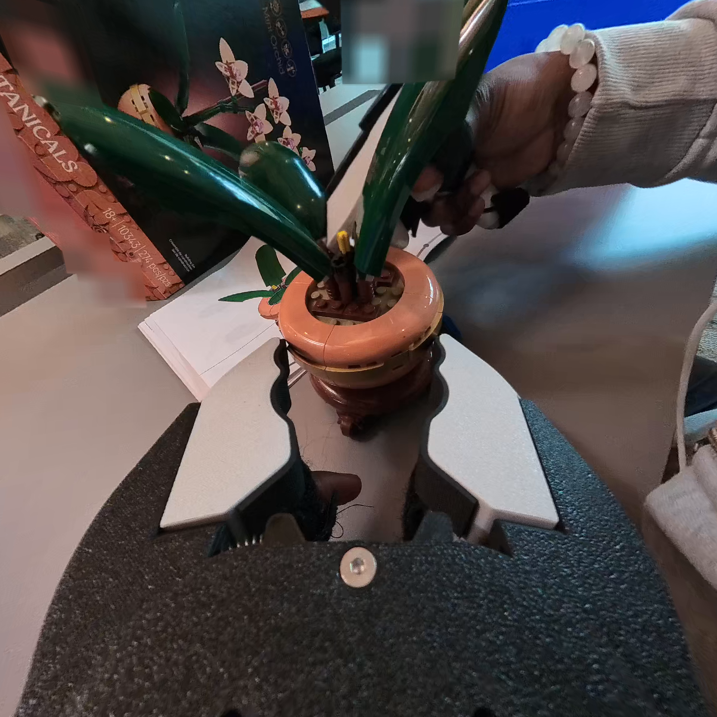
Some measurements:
The distance from the camera to the surface at column 95, row 426 is 0.22 m.
The surface at column 281, row 379 has a depth from the camera of 0.10 m.
The scene depth at the surface at column 530, row 12 is 0.30 m.
As for the surface at column 713, row 407 and the surface at column 176, row 239, the farther away is the surface at column 176, row 239.
The depth of the surface at column 300, row 435 is 0.18 m.
The surface at column 241, row 261 appears at a camera distance of 0.32 m.
